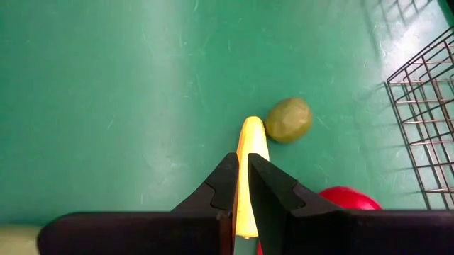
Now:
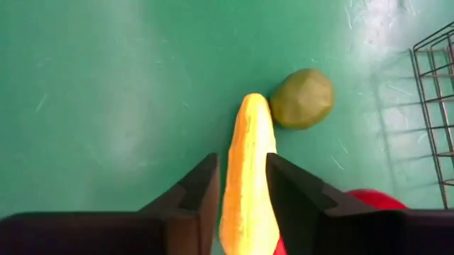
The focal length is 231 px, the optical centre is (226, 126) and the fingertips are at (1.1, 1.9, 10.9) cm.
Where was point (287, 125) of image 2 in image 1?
[277, 138]
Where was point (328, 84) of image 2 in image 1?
[305, 108]
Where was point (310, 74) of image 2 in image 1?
[291, 100]
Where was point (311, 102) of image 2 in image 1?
[292, 120]
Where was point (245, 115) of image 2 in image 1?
[245, 131]
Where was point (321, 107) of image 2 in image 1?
[300, 124]
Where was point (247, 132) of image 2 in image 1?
[245, 143]
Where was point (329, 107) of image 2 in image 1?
[307, 124]
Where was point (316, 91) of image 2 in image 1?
[296, 112]
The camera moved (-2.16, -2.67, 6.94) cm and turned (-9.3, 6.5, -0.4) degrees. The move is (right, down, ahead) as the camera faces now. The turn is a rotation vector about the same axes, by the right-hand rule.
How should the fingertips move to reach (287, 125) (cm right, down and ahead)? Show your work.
Same point in image 1: (277, 138)
Lens distortion: small
Corrected for the turn = (277, 138) rotated by (9.3, -6.5, 0.4) degrees = (250, 101)
Parallax in x = 250 - 287 = -37 px
Pixels from centre = 250 - 226 = 24 px
Depth = (focal length × move right - pixels from centre × move ahead) / parallax = (231 × (-2.16) - 24 × 6.94) / (-37) = (-498.96 - 166.56) / (-37) = -665.52 / (-37) = 18.0 cm
Right of the camera = (x - centre x) × depth / focal length = (287 - 226) × 18.0 / 231 = 4.8 cm
Down from the camera = (y - centre y) × depth / focal length = (125 - 126) × 18.0 / 231 = -0.1 cm
From the fingertips = (right, down, depth) - fingertips = (4.8, -0.1, 18.0) - (1.1, 1.9, 10.9) = (3.7, -2.0, 7.1) cm
If I closed now, would that point be between the fingertips? no
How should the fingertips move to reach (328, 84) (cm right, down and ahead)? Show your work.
Same point in image 1: (305, 108)
Lens distortion: small
Corrected for the turn = (305, 108) rotated by (9.3, -6.5, 0.4) degrees = (279, 71)
Parallax in x = 279 - 328 = -49 px
Pixels from centre = 279 - 226 = 53 px
Depth = (focal length × move right - pixels from centre × move ahead) / parallax = (231 × (-2.16) - 53 × 6.94) / (-49) = (-498.96 - 367.82) / (-49) = -866.78 / (-49) = 17.7 cm
Right of the camera = (x - centre x) × depth / focal length = (328 - 226) × 17.7 / 231 = 7.8 cm
Down from the camera = (y - centre y) × depth / focal length = (84 - 126) × 17.7 / 231 = -3.2 cm
From the fingertips = (right, down, depth) - fingertips = (7.8, -3.2, 17.7) - (1.1, 1.9, 10.9) = (6.7, -5.1, 6.8) cm
If I closed now, would that point be between the fingertips? no
